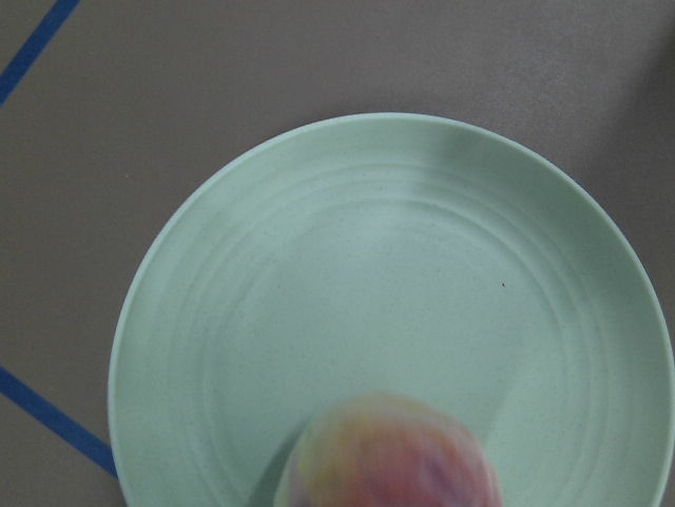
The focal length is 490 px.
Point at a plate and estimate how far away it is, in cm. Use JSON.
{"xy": [408, 254], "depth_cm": 22.2}
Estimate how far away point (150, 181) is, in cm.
23.3
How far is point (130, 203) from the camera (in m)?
0.232
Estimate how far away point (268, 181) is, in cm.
21.0
